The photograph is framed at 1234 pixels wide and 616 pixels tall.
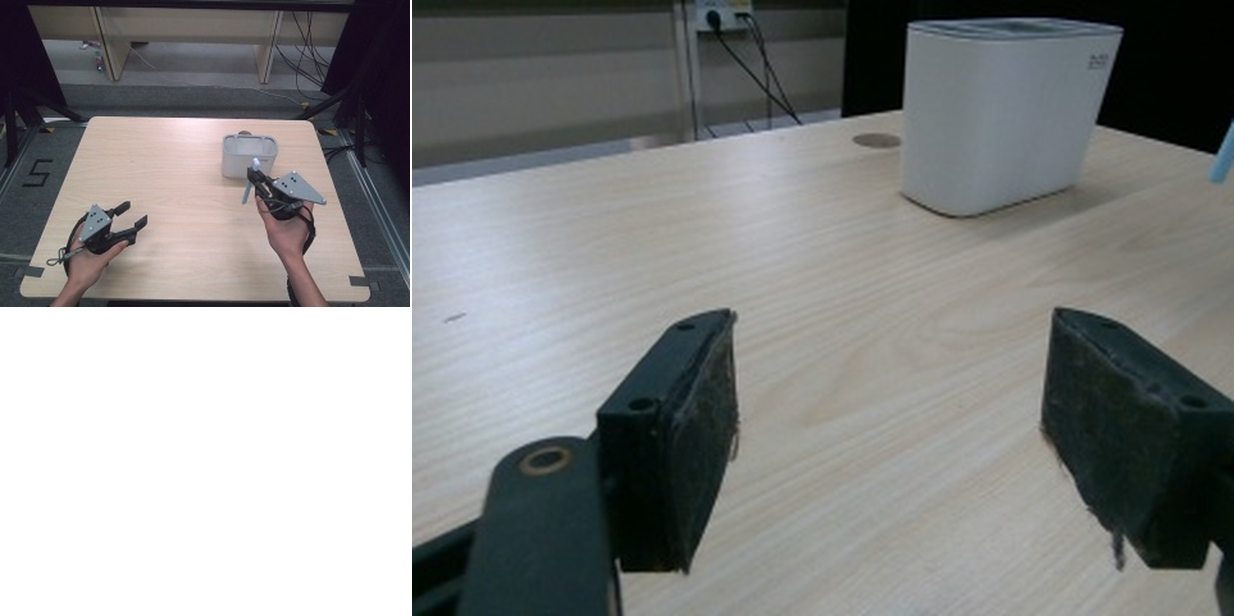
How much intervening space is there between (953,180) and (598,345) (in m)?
0.231

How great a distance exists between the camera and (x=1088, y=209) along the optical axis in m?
0.388

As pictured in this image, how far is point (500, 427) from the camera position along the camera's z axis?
8.05 inches

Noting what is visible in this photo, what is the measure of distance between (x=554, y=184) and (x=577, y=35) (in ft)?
3.890

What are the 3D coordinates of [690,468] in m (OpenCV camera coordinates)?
(-0.018, 0.022, 0.076)

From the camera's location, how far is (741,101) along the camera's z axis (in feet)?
5.522

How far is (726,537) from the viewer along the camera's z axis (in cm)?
16.8

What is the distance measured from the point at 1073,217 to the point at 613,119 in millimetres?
1427

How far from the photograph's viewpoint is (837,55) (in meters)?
1.770

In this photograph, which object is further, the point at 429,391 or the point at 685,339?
the point at 429,391

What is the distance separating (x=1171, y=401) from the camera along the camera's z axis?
68 mm

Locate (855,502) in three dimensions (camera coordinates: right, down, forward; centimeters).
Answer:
(1.1, 6.2, 17.9)

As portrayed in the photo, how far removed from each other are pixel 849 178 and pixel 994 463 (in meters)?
0.289

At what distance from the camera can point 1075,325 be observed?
0.092m

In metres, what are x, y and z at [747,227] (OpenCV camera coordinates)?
(-0.047, -0.051, 0.353)

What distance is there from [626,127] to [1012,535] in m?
1.602

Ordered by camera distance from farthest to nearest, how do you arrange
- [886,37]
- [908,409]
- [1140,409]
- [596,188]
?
[886,37], [596,188], [908,409], [1140,409]

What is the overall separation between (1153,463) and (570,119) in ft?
5.328

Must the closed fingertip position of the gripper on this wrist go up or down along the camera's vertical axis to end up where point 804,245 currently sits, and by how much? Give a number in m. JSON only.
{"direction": "up", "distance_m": 0.045}

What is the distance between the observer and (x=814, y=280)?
296 millimetres

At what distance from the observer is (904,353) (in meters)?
0.246

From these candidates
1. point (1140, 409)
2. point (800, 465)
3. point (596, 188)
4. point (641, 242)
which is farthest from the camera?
point (596, 188)

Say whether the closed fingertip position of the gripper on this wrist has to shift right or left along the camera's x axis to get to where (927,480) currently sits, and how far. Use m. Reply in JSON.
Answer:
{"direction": "right", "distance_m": 0.020}

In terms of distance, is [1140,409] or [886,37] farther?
[886,37]

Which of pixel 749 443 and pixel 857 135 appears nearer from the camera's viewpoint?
pixel 749 443

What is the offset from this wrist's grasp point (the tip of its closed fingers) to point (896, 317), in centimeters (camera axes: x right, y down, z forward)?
(2.1, -0.3, 15.6)

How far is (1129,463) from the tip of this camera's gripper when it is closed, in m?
0.049
